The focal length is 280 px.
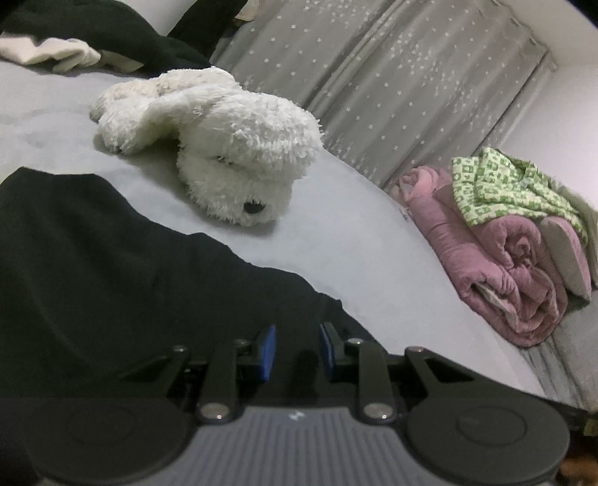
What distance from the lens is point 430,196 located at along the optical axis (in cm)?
111.7

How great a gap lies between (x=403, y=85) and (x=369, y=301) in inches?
81.31

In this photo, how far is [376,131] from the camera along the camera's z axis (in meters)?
1.878

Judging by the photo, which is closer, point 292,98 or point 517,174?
point 517,174

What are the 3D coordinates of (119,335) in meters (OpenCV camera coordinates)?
(-0.076, 0.030, 0.100)

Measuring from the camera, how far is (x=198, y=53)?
0.574 metres

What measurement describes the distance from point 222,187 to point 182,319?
0.413 feet

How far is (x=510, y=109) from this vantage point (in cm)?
153.7

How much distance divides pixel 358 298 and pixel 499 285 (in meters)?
0.574

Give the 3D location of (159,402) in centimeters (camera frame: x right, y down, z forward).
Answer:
(-3.5, 3.6, 6.0)

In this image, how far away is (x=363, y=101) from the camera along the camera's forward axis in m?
1.770

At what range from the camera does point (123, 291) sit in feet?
0.379

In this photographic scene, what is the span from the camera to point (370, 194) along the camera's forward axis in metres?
0.867

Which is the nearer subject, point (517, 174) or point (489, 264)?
point (489, 264)

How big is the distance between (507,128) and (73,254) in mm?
2636

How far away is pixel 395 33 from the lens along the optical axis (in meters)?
1.449

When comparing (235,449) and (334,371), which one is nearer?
(235,449)

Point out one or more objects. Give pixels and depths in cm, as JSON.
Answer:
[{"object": "black garment", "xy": [111, 283], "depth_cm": 11.3}, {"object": "white plush dog", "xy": [224, 149], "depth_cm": 20.4}, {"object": "pale grey bed sheet", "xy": [355, 254], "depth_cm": 36.6}]
